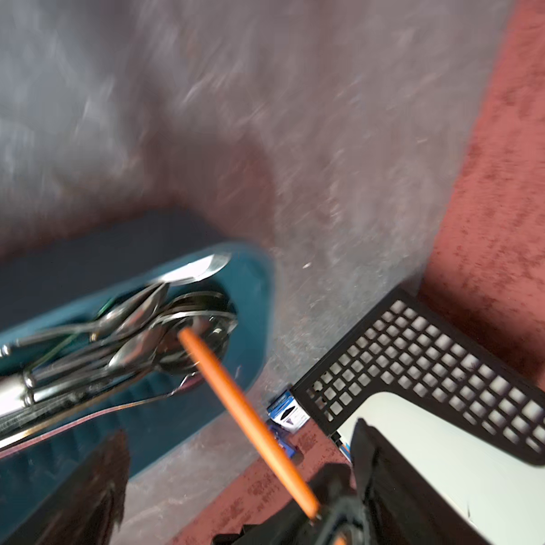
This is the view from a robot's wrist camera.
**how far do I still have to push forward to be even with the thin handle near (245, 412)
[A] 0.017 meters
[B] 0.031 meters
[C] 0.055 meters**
[B] 0.031 meters

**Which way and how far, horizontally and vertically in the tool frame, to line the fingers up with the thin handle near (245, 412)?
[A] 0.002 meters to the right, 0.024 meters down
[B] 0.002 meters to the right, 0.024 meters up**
[A] 0.002 meters to the right, 0.024 meters down

